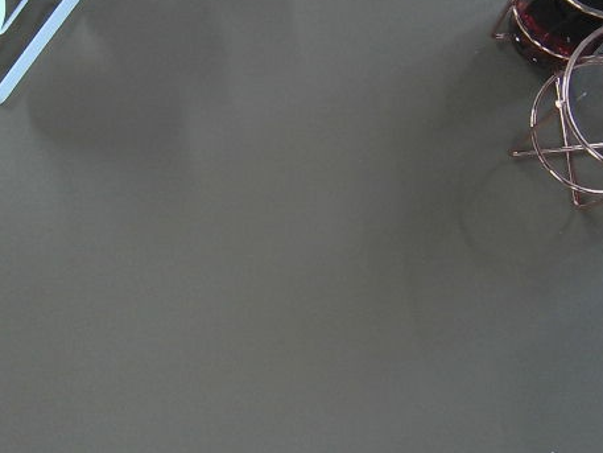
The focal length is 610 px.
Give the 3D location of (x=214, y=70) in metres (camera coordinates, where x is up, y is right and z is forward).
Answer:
(0.115, -0.064, 0.455)

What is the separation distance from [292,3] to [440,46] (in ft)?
0.38

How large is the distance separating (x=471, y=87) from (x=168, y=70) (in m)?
0.22

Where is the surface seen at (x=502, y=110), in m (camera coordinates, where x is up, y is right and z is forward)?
(0.084, 0.144, 0.436)

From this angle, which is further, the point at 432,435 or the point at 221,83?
the point at 221,83

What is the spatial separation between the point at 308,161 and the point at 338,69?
0.238 feet

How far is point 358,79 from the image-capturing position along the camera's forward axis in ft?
1.47

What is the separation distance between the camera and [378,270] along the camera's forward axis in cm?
42.7

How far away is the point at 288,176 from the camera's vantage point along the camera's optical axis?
0.44 metres

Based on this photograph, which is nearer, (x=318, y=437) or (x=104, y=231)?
(x=318, y=437)

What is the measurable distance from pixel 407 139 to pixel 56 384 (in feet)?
0.98

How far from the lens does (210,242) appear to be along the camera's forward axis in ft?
1.44

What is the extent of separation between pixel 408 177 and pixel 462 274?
3.06 inches

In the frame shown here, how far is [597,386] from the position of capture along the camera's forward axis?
40.6 centimetres

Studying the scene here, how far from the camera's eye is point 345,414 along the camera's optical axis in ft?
1.36

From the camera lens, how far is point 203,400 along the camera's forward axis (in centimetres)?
42.4

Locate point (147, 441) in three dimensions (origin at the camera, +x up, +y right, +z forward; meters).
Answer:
(-0.147, -0.105, 0.423)

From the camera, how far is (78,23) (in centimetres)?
46.8

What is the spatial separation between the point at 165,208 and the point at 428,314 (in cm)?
20.0

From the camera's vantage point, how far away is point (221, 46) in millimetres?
457
